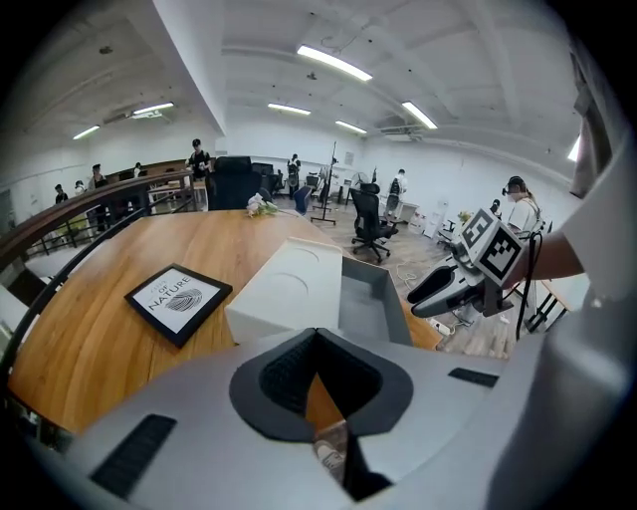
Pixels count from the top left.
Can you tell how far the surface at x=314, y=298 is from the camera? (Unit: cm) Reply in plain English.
It's roughly 21.6 cm from the lens.
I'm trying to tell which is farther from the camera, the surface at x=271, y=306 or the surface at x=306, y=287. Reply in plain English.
It would be the surface at x=306, y=287.
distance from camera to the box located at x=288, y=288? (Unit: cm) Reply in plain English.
Its depth is about 22.6 cm.
